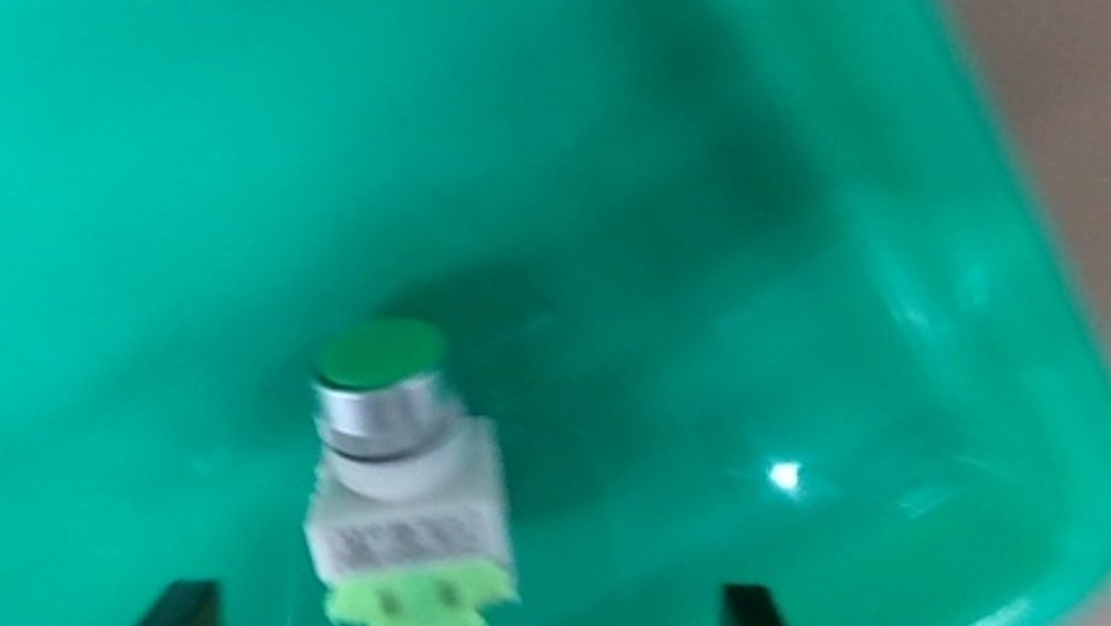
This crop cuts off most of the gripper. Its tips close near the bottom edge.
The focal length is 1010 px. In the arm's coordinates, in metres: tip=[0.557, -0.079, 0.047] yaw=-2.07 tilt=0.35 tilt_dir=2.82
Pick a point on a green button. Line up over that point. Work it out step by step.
Green button: at (403, 489)
Where the gripper would land: (470, 531)
Offset right in the picture ≈ -0.012 m
Offset up in the picture ≈ 0.007 m
Picture right, in the arm's axes = (cos(yaw), sin(yaw)) = (cos(-2.07), sin(-2.07)) = (-0.479, -0.878)
Picture up, in the arm's axes = (-sin(yaw), cos(yaw)) = (0.878, -0.479)
Move = offset right · picture right + offset up · picture up = -0.012 · (-0.479, -0.878) + 0.007 · (0.878, -0.479) = (0.012, 0.007) m
Goal = tip + move = (0.557, -0.079) + (0.012, 0.007) = (0.569, -0.072) m
Length of the move = √(0.012² + 0.007²) = 0.014 m
Already lined up (within 0.02 m)? 0.014 < 0.02, so yes
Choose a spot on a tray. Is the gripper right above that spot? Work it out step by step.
Tray: at (9, 125)
Where the gripper would land: (470, 531)
Offset right in the picture ≈ -0.077 m
Offset up in the picture ≈ 0.071 m
Picture right, in the arm's axes = (cos(yaw), sin(yaw)) = (cos(-2.07), sin(-2.07)) = (-0.479, -0.878)
Picture up, in the arm's axes = (-sin(yaw), cos(yaw)) = (0.878, -0.479)
Move = offset right · picture right + offset up · picture up = -0.077 · (-0.479, -0.878) + 0.071 · (0.878, -0.479) = (0.099, 0.034) m
Goal = tip + move = (0.557, -0.079) + (0.099, 0.034) = (0.656, -0.045) m
Length of the move = √(0.099² + 0.034²) = 0.105 m
Lined up (within 0.02 m)? 0.105 ≥ 0.02, so no
